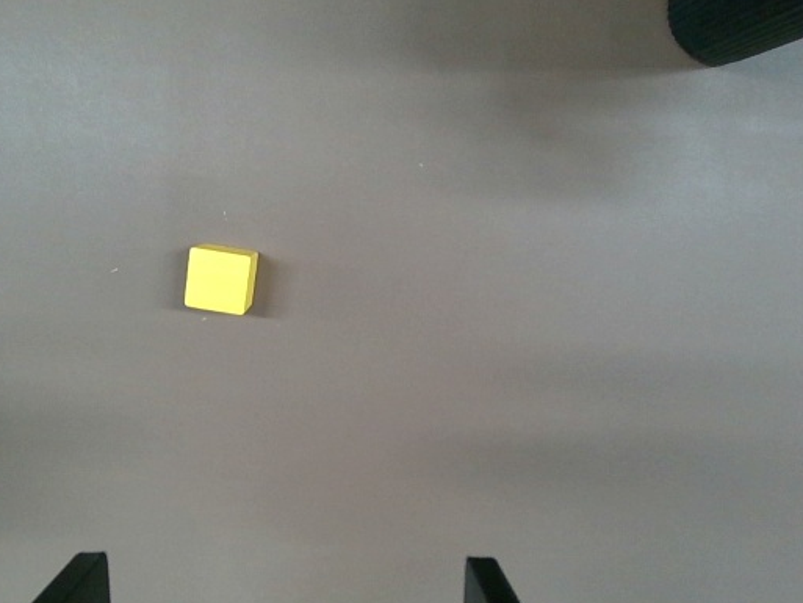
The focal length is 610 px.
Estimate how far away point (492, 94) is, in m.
0.499
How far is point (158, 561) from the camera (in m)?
0.608
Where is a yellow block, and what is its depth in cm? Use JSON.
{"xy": [223, 271], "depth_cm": 49.1}
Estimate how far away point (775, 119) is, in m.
0.501
